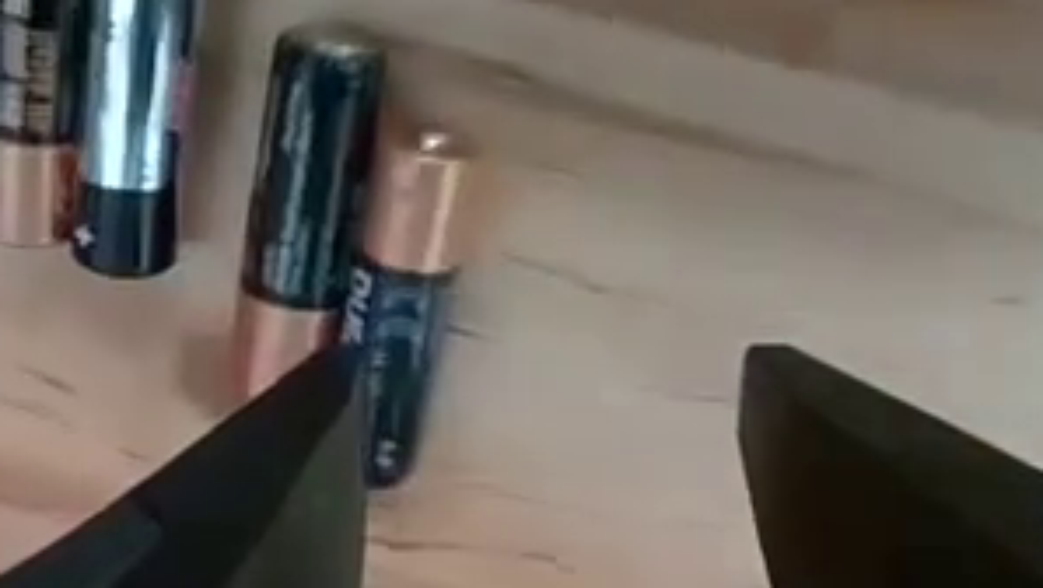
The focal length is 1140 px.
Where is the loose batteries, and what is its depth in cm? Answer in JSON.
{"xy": [138, 131], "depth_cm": 14.2}
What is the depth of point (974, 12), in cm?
12.9
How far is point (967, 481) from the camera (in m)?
0.076
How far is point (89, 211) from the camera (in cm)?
14.6
